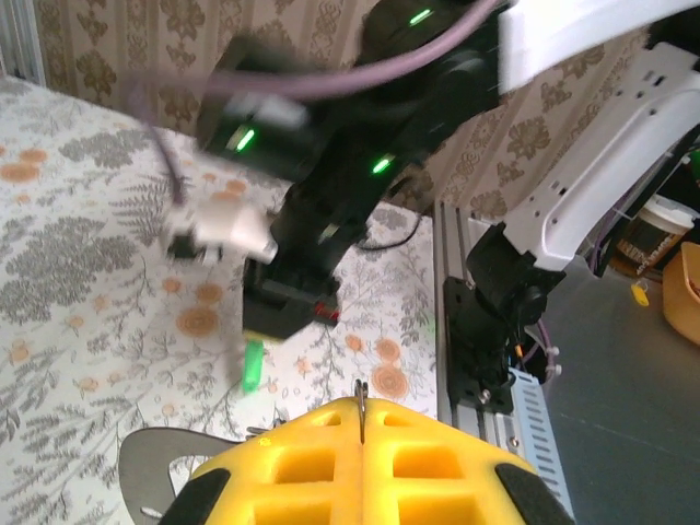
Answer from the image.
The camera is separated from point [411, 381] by 18 in.
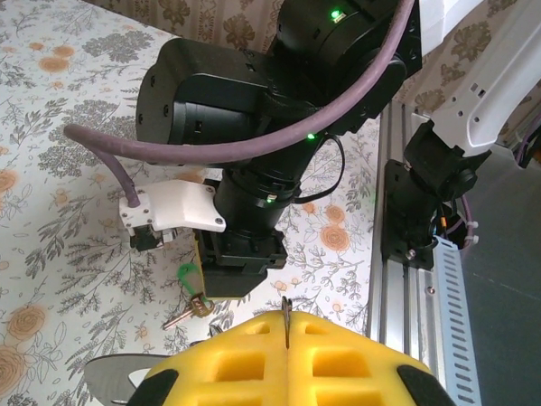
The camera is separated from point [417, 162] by 17 in.
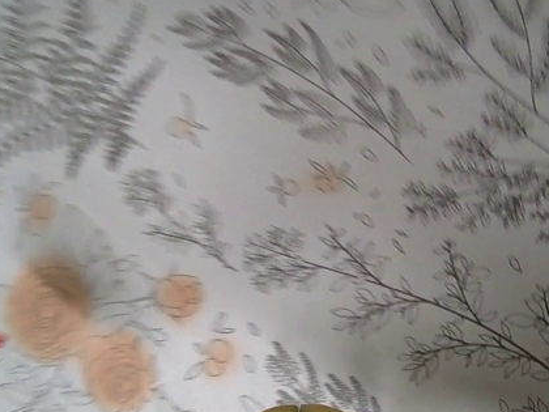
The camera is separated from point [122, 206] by 8 in.
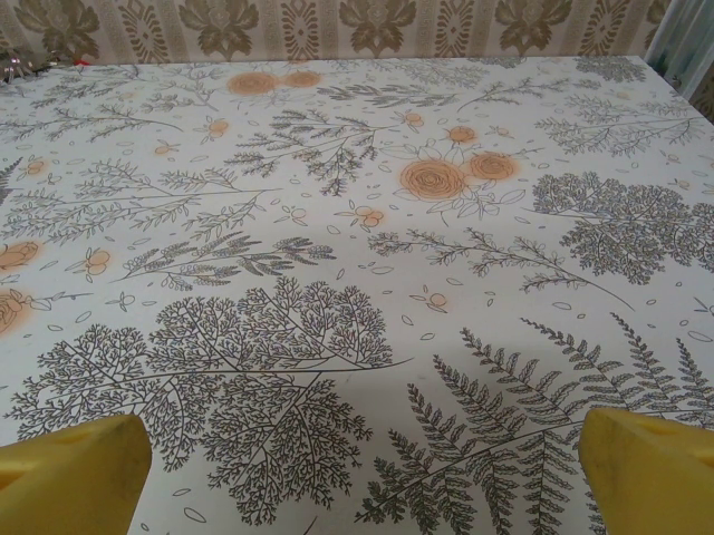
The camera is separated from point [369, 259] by 9 in.
